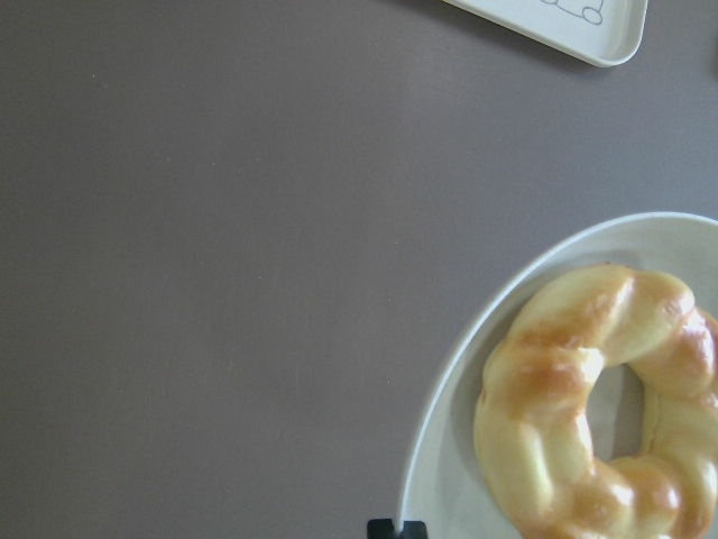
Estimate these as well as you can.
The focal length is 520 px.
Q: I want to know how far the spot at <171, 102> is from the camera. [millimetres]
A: ~308 millimetres.
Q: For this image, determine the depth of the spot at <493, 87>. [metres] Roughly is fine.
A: ~0.37 metres.
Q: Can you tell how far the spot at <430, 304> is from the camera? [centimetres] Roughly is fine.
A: ~35 centimetres.
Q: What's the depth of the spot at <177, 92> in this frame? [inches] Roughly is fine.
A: ~12 inches.
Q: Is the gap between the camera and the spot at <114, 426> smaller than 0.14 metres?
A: No.
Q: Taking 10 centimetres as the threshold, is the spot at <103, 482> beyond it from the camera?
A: Yes.
